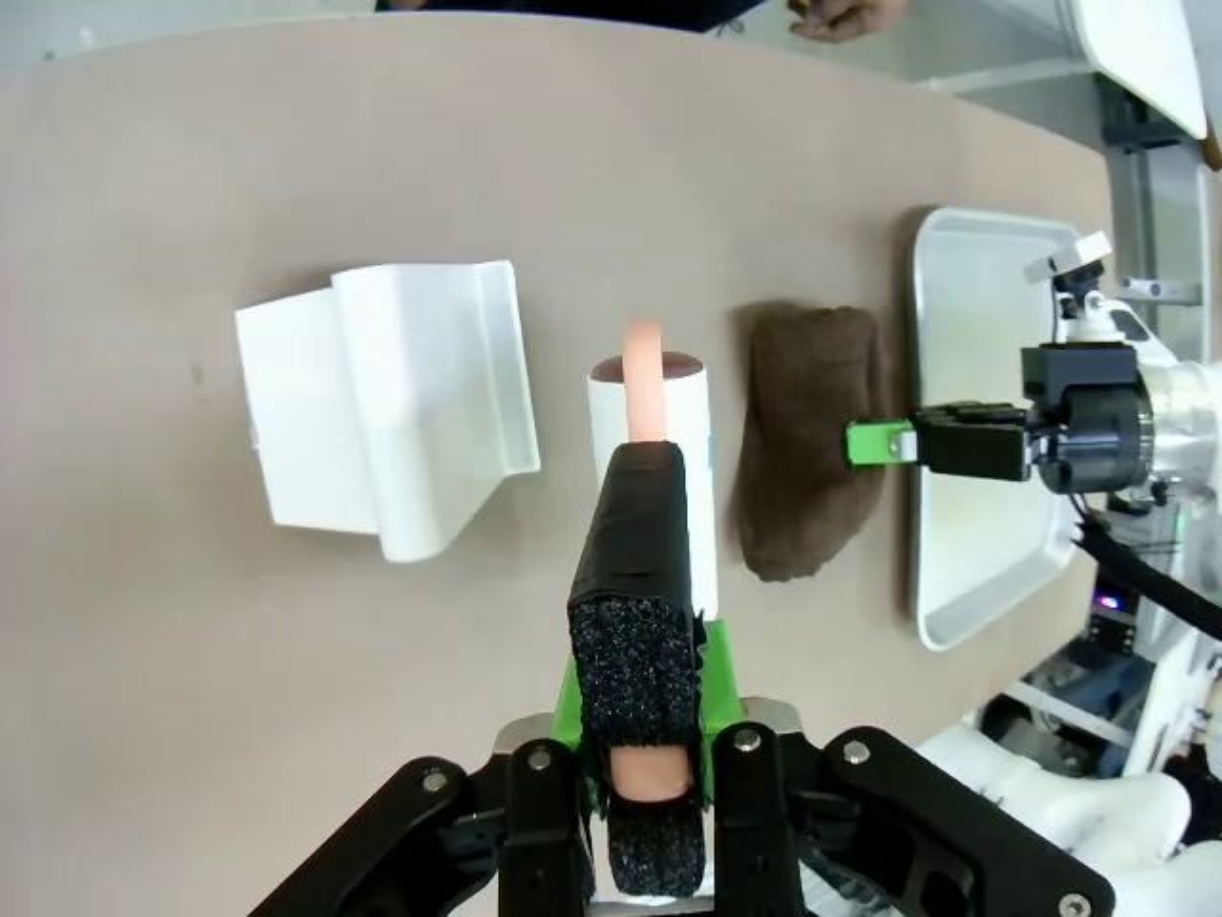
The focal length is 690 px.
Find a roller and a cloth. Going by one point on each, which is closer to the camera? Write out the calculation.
Roller: pixel (653, 461), depth ≈ 15.3 cm
Cloth: pixel (806, 461), depth ≈ 41.3 cm
Comparison: 15.3 < 41.3
Answer: roller
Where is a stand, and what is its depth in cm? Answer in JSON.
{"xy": [390, 405], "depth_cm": 23.6}
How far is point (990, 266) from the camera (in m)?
0.529
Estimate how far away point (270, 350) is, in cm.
27.1
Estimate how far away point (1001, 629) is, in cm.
66.3
